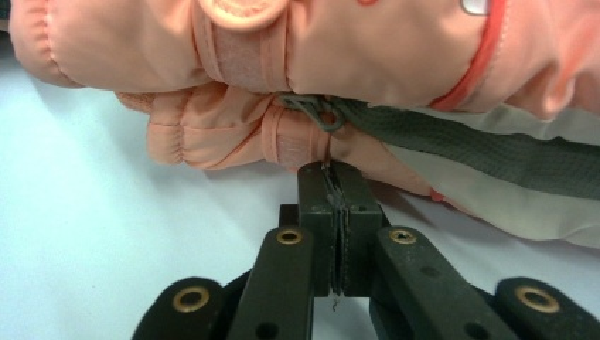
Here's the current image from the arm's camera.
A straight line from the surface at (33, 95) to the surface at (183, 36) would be 5.9 in long.
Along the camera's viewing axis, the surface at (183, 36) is 2.9 in out.
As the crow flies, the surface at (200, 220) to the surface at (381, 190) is 2.7 in.
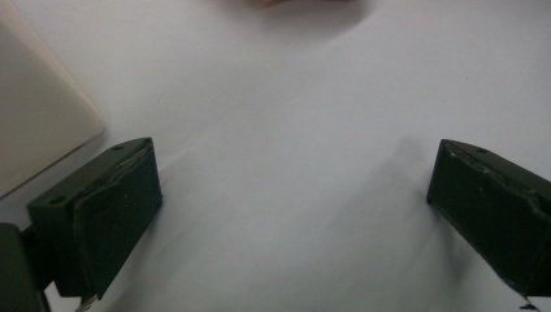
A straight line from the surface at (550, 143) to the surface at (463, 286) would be 2.8 in long.
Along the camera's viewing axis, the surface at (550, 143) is 4.2 in out.
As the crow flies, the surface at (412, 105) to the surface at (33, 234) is 4.8 in.
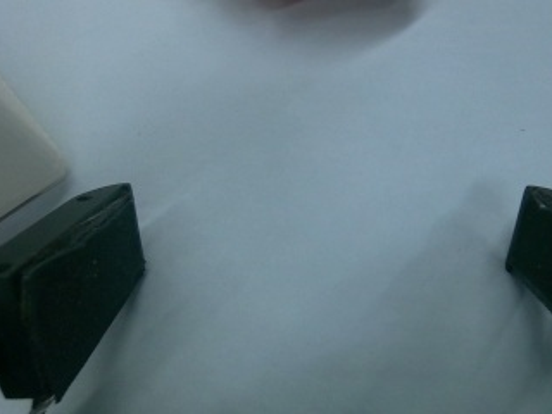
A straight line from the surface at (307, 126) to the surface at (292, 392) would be 2.8 in long.
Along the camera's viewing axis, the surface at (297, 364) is 3.3 in out.
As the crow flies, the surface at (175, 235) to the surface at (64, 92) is 2.4 in.
